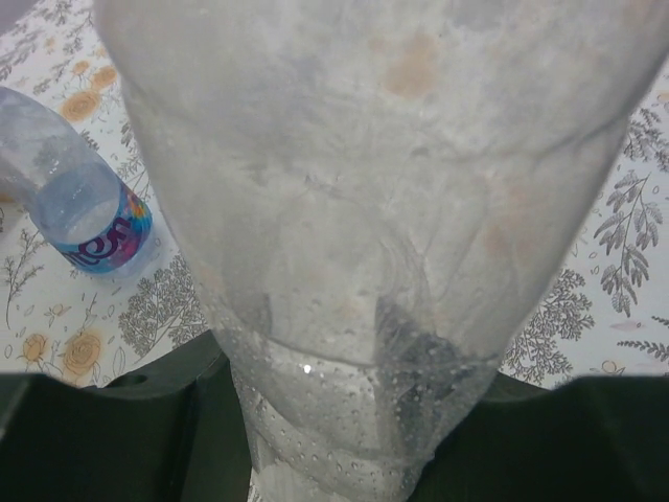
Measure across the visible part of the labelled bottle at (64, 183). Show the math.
True size ≈ 5.2 cm
Opposite edges: (30, 217), (96, 153)
Apparent size = √((96 - 30)² + (217 - 153)²) = 92 px
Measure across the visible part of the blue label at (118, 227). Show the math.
True size ≈ 6.0 cm
Opposite edges: (75, 266), (145, 204)
Apparent size = √((145 - 75)² + (266 - 204)²) = 94 px
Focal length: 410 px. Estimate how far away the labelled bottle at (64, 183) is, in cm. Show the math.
Distance from the camera = focal length · true size / apparent size = 410 · 5.2 / 92 = 23.2 cm
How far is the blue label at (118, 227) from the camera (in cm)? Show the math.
Distance from the camera = focal length · true size / apparent size = 410 · 6.0 / 94 = 26.2 cm
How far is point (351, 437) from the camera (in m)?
0.054
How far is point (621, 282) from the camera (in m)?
0.255
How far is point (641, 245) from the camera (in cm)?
26.3
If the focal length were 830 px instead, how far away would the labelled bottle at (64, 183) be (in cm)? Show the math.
Distance from the camera = focal length · true size / apparent size = 830 · 5.2 / 92 = 46.9 cm
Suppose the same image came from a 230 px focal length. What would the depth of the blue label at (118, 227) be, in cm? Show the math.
Distance from the camera = focal length · true size / apparent size = 230 · 6.0 / 94 = 14.7 cm
